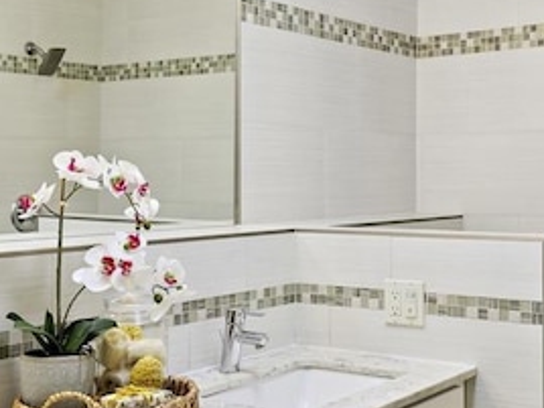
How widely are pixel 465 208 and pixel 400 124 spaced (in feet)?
1.31

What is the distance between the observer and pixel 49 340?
178 centimetres

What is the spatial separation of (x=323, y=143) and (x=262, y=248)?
67 centimetres

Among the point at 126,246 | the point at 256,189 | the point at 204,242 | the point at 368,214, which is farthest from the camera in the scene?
the point at 368,214

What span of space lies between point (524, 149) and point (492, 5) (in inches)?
21.7

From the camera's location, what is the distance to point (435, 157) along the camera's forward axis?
344 cm

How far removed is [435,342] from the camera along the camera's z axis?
89.4 inches

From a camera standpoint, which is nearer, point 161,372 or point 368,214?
point 161,372

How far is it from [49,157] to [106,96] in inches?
10.2

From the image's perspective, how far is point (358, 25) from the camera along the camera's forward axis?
124 inches

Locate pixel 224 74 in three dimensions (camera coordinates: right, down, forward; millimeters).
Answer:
(-138, -381, 2645)

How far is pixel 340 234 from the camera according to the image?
249 centimetres

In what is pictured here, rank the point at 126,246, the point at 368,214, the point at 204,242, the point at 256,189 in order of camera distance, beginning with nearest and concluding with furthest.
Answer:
the point at 126,246, the point at 204,242, the point at 256,189, the point at 368,214

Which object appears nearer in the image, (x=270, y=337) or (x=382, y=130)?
(x=270, y=337)

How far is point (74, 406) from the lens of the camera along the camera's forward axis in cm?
166

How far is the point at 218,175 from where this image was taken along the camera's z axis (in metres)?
2.62

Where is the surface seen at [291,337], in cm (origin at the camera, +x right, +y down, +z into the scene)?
(6, 38, 252)

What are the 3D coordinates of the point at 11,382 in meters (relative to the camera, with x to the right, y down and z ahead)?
(-0.52, 0.36, 1.83)

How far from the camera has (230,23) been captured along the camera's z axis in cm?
266

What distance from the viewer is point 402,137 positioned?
3406 mm

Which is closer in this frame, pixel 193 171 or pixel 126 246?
pixel 126 246

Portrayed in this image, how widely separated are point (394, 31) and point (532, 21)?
1.66 feet

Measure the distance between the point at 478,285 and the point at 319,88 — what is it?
3.41ft
